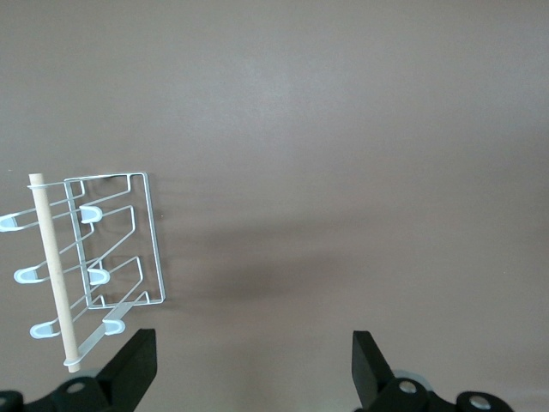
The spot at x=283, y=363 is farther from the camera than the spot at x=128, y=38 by 4.4 in.
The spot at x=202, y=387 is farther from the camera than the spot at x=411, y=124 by 3.3 in.
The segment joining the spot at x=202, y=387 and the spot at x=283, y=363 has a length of 6.3 in.
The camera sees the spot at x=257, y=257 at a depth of 22.6 in.
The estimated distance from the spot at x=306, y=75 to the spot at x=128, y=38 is 10.9 in.
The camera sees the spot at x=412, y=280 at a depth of 23.1 in.
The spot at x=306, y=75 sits 20.4 in from the camera.
